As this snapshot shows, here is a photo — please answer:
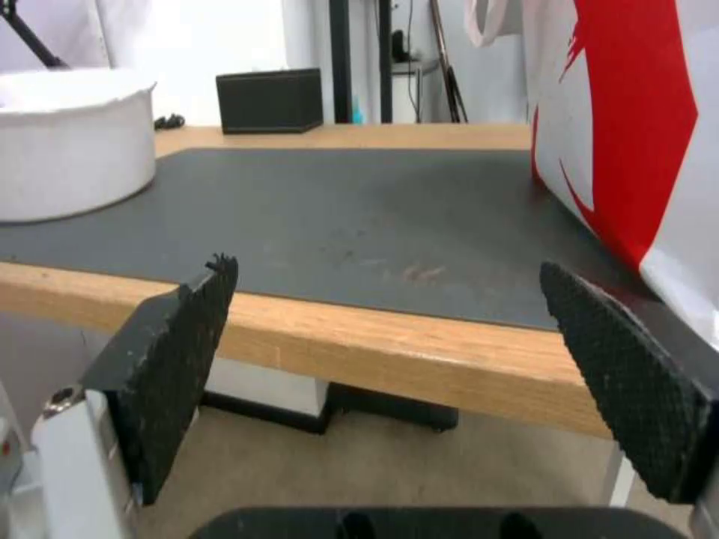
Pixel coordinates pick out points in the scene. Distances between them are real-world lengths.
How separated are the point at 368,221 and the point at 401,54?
1.857 m

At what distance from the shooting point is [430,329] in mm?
221

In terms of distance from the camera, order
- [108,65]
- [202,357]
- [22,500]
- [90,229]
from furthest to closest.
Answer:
[108,65] → [90,229] → [202,357] → [22,500]

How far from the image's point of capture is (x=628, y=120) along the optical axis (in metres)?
0.197

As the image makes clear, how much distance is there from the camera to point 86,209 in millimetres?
427

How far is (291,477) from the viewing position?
43.86 inches

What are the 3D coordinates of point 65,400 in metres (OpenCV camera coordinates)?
(-0.055, 0.019, 0.067)

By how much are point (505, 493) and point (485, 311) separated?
0.985m

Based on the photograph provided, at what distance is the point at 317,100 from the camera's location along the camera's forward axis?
0.839 meters

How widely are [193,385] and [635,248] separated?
0.751ft

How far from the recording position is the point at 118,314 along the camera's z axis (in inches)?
10.85

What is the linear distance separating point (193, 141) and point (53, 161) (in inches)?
16.18

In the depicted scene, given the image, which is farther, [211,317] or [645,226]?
[645,226]

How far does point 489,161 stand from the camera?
1.673ft

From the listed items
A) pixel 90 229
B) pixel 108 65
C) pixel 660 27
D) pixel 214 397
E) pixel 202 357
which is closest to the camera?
pixel 202 357

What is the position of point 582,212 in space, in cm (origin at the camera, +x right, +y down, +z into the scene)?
(15.5, -2.9, 25.3)

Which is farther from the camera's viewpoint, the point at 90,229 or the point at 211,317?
the point at 90,229

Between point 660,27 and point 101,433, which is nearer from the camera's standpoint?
point 101,433

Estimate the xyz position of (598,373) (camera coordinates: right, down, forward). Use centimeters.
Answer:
(6.4, 2.2, 9.8)

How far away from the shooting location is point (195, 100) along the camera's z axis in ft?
3.211

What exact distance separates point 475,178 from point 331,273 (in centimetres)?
25.0

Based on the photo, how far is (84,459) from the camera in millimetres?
61

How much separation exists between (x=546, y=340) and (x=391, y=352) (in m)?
0.087
